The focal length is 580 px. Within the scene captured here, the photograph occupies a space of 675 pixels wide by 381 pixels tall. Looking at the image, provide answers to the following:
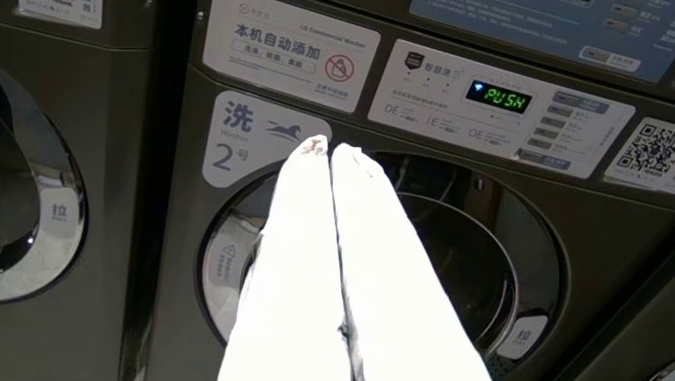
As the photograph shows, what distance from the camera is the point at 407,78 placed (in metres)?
0.68

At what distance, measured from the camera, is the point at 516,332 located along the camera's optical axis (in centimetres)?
93.6

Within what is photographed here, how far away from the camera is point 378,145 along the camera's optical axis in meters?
0.73

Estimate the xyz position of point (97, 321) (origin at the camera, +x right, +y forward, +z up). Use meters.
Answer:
(-0.438, 1.020, -0.239)

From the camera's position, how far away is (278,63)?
2.244 feet

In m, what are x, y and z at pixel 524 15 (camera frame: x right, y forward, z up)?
(0.189, 0.627, 0.179)

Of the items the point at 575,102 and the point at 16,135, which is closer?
the point at 575,102

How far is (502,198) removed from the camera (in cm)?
78.3

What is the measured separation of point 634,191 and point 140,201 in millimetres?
685

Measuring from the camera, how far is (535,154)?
73.3 centimetres

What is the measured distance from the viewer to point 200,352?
102.2cm

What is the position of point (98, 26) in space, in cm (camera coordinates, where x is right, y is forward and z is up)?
(-28.8, 67.9, 19.7)

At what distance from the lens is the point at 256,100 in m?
0.72

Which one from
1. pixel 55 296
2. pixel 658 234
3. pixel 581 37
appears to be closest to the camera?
pixel 581 37

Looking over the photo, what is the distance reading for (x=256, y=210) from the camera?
2.689 feet

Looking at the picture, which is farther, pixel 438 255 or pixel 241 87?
pixel 438 255

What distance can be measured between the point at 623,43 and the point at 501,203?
23.9cm

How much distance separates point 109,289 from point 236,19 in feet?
1.83

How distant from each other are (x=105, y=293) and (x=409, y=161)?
58.2 centimetres

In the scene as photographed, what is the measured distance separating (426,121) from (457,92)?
0.05m

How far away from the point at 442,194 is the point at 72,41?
507mm

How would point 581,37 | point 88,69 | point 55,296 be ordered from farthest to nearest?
point 55,296 > point 88,69 > point 581,37
